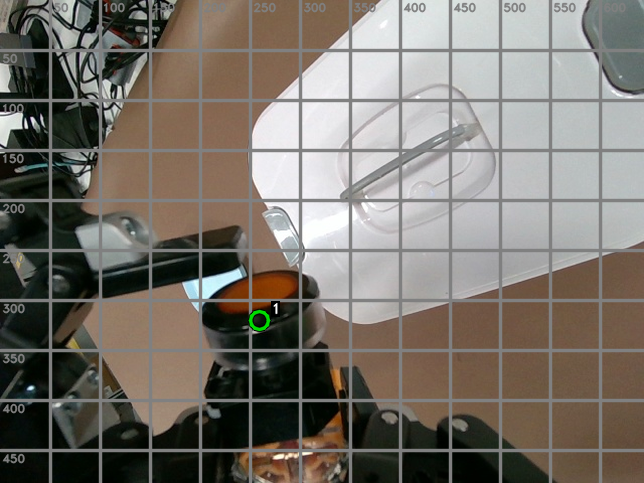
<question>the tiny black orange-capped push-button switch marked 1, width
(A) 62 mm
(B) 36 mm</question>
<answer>(B)</answer>
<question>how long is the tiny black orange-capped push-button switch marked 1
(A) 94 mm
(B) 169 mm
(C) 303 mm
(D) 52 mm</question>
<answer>(D)</answer>
